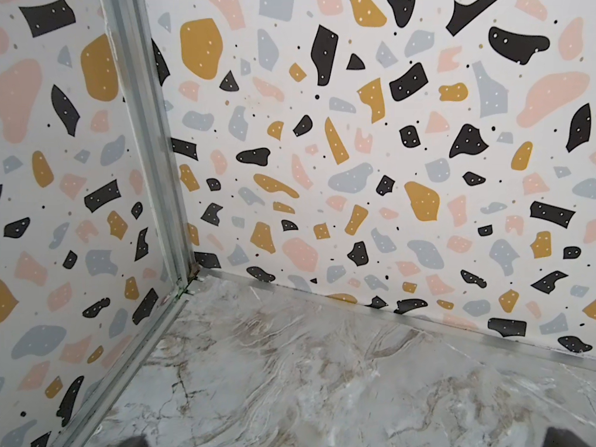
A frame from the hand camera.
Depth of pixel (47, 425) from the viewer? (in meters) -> It's about 0.501 meters away.
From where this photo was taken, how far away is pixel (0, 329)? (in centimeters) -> It's about 43.1 centimeters away.
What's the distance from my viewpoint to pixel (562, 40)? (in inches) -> 14.2 inches, roughly.
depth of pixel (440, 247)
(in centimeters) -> Pixel (440, 247) sits about 53.0 centimeters away.
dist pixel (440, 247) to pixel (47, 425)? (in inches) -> 20.8 inches
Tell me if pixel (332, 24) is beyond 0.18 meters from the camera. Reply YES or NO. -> YES.
